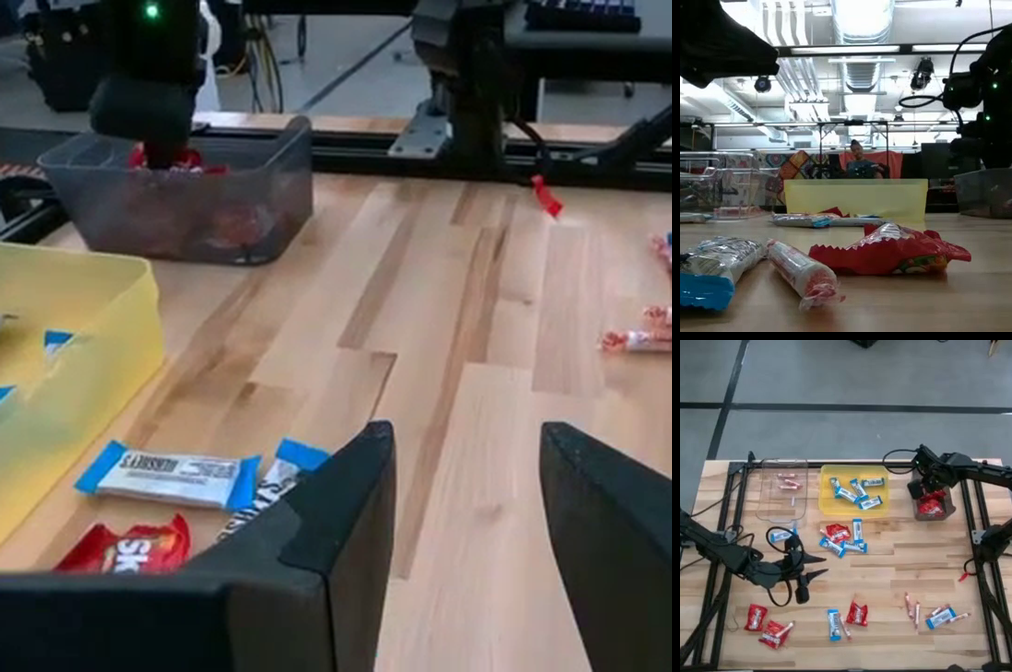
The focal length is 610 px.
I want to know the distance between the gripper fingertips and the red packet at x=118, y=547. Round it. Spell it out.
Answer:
twenty-three centimetres
